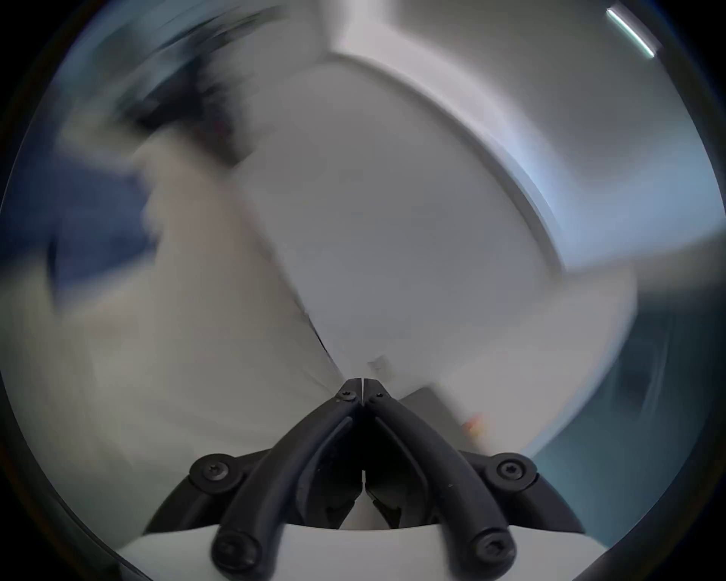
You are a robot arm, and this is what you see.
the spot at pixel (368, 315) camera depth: 1.31 m
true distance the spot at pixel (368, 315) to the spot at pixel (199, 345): 1.02 m
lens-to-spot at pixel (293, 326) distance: 1.16 m
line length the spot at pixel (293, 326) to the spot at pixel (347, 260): 0.53 m
